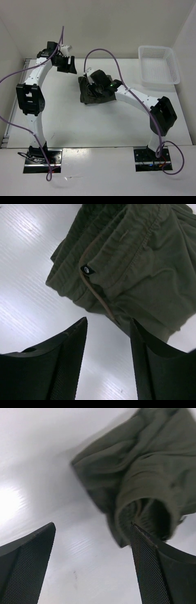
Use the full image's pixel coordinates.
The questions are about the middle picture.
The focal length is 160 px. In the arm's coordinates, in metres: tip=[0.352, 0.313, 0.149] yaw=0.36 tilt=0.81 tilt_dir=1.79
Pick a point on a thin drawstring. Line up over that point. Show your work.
Thin drawstring: at (96, 294)
Going straight down, the gripper lands at: (101, 308)
Offset right in the picture ≈ -0.008 m
Offset up in the picture ≈ 0.022 m
Picture right, in the arm's axes = (cos(yaw), sin(yaw)) = (cos(0.36), sin(0.36)) = (0.936, 0.352)
Picture up, in the arm's axes = (-sin(yaw), cos(yaw)) = (-0.352, 0.936)
Move = offset right × picture right + offset up × picture up = -0.008 × (0.936, 0.352) + 0.022 × (-0.352, 0.936) = (-0.015, 0.018) m
Target = tip + move = (0.352, 0.313) + (-0.015, 0.018) = (0.337, 0.331) m
Distance to move = √((-0.015)² + 0.018²) = 0.023 m
Lined up before the move (within 0.02 m)? 0.023 ≥ 0.02, so no
